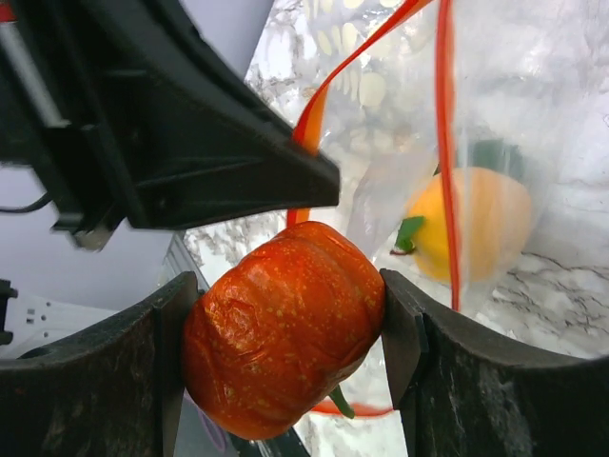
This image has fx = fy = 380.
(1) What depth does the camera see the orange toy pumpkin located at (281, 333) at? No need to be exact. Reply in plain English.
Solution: The orange toy pumpkin located at (281, 333) has a depth from the camera of 4 in.
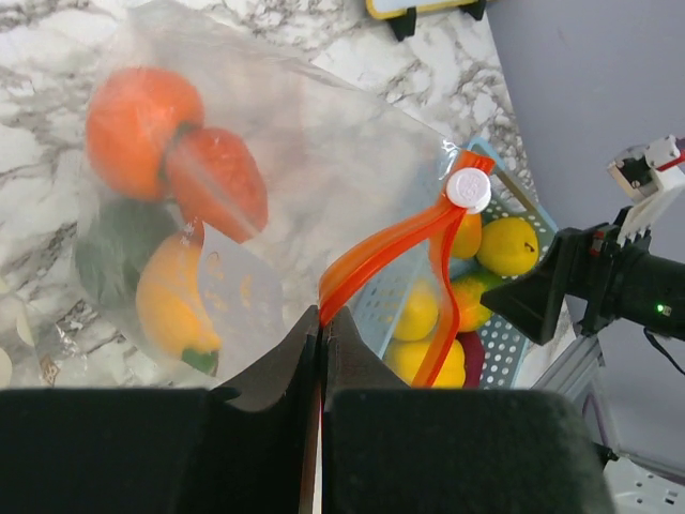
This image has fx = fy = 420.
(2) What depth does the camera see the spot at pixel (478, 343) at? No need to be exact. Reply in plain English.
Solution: The spot at pixel (478, 343) has a depth from the camera of 21 in.
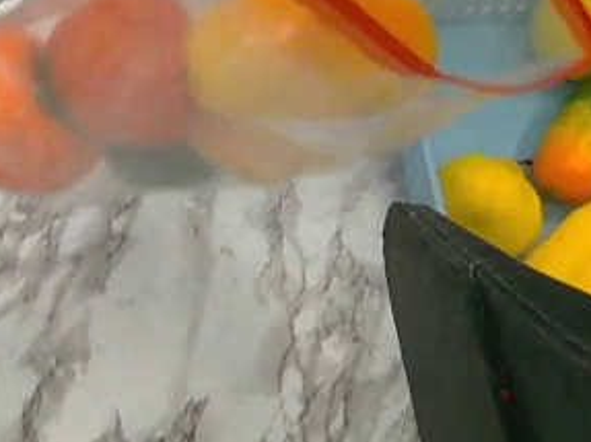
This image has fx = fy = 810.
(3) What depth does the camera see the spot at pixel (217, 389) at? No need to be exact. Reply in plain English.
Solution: The spot at pixel (217, 389) has a depth from the camera of 21 in.
